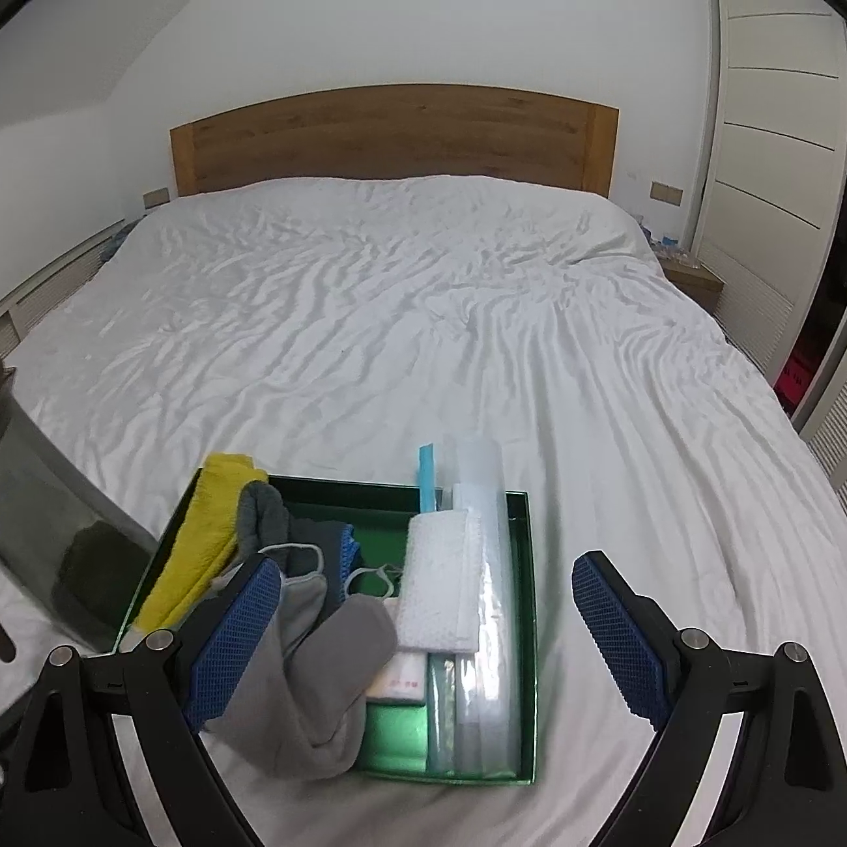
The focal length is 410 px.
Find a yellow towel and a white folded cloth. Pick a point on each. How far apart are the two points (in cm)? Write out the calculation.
Yellow towel: at (205, 528), depth ~ 27.9 cm
White folded cloth: at (442, 595), depth ~ 26.0 cm
Gap in the image plane ~ 18.4 cm
Depth gap = 27.9 - 26.0 = 1.9 cm
Straight-line distance = sqrt(gap in the image plane**2 + depth gap**2) = sqrt(18.4**2 + 1.9**2) = 18.5 cm
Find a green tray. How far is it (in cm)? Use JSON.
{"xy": [520, 520], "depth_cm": 34.5}
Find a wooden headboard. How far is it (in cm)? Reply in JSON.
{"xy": [393, 135], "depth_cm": 112.2}
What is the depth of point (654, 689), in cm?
6.1
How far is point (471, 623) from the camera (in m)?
0.25
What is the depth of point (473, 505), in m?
0.32
